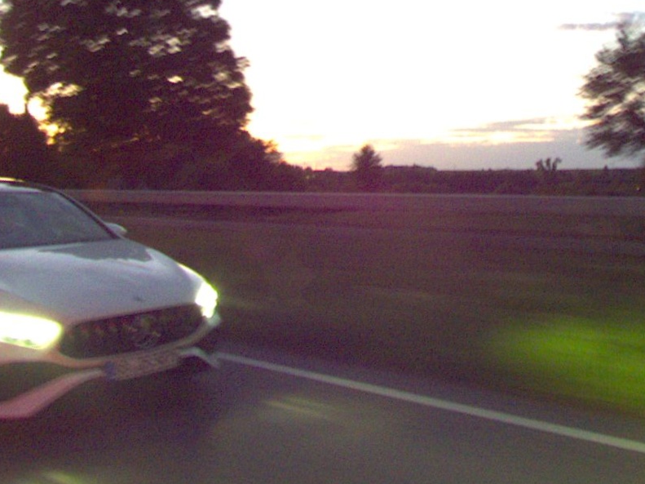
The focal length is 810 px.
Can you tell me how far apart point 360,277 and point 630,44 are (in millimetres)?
55709

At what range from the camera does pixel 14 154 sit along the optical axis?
5589 cm

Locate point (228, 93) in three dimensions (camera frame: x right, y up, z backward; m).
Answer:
(-3.96, 6.13, -34.19)

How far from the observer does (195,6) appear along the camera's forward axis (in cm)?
3490

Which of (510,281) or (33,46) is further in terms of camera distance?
(33,46)

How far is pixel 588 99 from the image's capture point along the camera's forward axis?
61250 millimetres

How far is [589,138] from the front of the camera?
60.4 m

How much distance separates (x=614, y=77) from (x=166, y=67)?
127 feet

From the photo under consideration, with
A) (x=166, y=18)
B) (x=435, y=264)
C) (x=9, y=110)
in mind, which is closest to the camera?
(x=435, y=264)

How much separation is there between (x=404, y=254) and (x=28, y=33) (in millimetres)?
28361

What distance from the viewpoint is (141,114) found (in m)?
31.4

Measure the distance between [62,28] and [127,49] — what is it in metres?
3.68

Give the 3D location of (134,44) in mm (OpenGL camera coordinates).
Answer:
(-8049, 8259, -34687)

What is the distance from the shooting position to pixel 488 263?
7803 mm

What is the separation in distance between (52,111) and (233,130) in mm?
8176

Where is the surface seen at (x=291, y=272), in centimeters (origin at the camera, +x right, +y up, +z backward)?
(-32, -30, -868)

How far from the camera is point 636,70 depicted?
185 feet

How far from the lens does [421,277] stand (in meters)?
7.65

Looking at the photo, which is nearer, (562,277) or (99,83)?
(562,277)

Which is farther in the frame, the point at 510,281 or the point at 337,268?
the point at 337,268

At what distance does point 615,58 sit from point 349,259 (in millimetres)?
55769

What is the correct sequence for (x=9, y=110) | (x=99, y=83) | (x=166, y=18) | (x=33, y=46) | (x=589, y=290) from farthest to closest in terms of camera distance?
(x=9, y=110)
(x=166, y=18)
(x=33, y=46)
(x=99, y=83)
(x=589, y=290)

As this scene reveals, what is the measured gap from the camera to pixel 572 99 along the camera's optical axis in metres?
61.7
